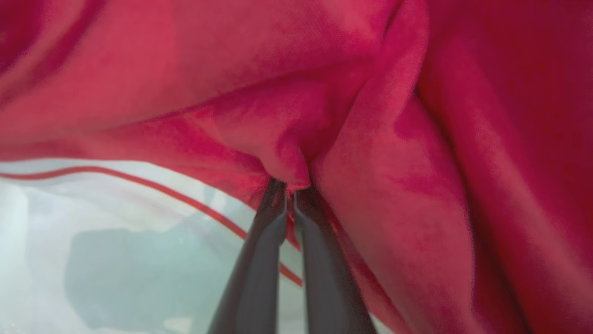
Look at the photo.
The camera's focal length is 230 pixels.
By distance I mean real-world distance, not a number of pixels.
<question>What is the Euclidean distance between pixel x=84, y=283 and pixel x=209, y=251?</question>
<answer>2.6 inches</answer>
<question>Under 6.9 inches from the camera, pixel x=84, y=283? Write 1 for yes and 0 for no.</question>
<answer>1</answer>
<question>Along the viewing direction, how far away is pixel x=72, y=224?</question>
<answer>4.0 inches</answer>
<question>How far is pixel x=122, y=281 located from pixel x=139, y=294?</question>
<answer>0.4 inches</answer>
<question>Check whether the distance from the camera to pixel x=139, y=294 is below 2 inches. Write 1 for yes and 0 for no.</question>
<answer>0</answer>
